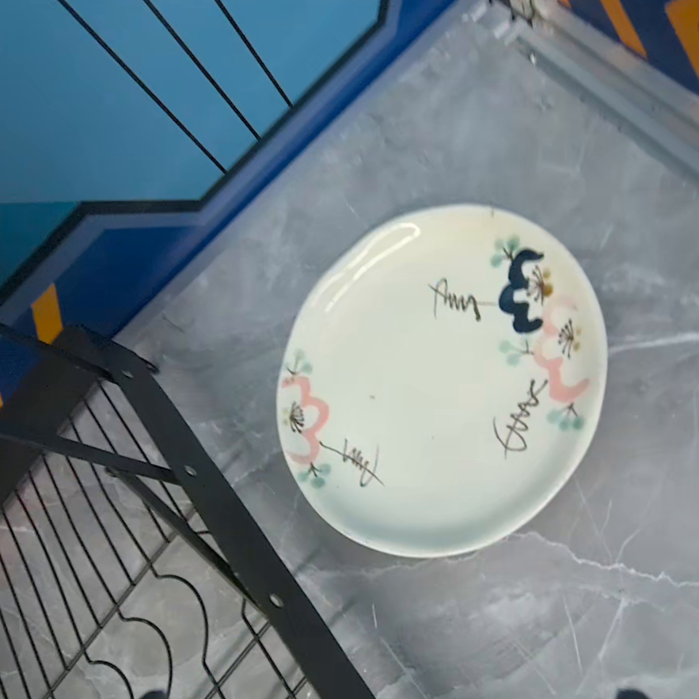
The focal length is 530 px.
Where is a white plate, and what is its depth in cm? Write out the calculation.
Pixel: (447, 347)
Opposite edges: (388, 552), (496, 210)
Size in the image = √((496 − 388)² + (552 − 210)²) = 359 px
Physical size ≈ 19.6 cm
Distance = focal length × physical size / size in the image = 530 × 19.6 / 359 = 28.9 cm
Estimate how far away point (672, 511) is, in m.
0.257
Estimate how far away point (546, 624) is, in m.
0.266
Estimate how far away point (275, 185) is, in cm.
43.0
